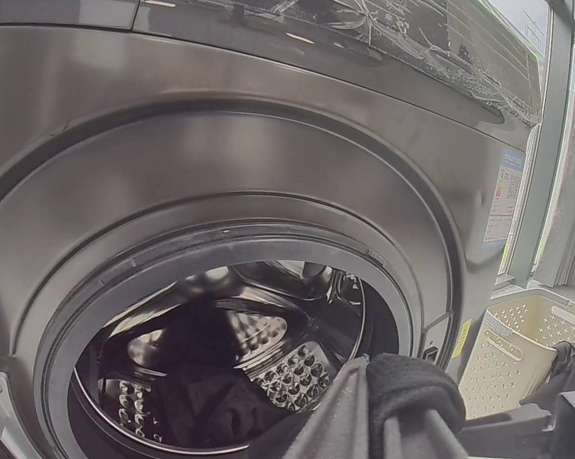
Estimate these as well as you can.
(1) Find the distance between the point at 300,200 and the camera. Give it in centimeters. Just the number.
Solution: 18.0
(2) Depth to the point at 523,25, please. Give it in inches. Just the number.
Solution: 39.9
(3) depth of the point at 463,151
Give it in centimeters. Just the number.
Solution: 21.0
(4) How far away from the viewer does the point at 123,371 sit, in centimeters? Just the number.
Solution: 47.5
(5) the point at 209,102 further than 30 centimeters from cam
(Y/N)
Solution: N
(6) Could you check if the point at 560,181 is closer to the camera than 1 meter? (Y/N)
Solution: N
